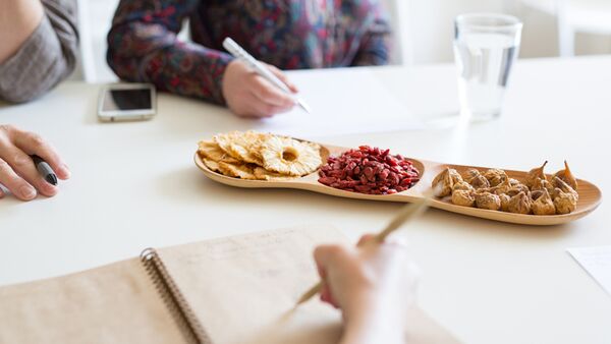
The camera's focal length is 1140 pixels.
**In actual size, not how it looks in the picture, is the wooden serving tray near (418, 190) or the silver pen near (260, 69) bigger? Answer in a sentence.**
The wooden serving tray is physically larger.

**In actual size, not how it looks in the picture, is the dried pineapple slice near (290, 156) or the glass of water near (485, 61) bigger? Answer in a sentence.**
The glass of water is physically larger.

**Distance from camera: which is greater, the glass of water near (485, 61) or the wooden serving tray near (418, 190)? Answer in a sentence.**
The glass of water is further.

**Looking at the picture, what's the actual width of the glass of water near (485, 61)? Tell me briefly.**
Probably around 0.07 m.

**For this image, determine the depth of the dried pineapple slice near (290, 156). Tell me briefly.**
Approximately 1.19 m.

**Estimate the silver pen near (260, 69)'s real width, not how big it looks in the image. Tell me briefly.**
Roughly 0.01 m.

